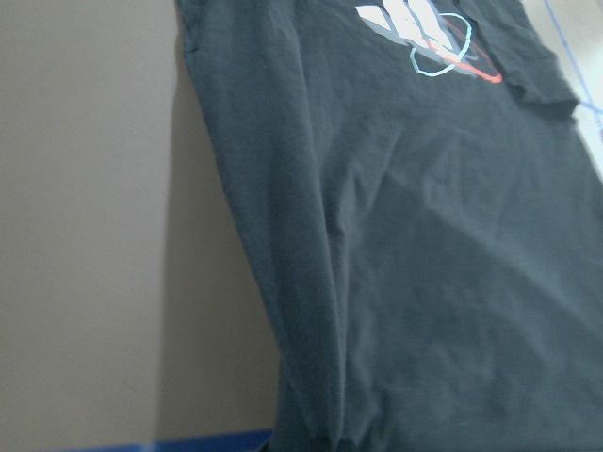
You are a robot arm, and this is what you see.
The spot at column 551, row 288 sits 16 inches from the camera.
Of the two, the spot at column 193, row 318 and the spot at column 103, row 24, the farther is the spot at column 103, row 24.
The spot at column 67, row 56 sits 10 inches from the camera.
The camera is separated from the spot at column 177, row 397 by 9 inches.
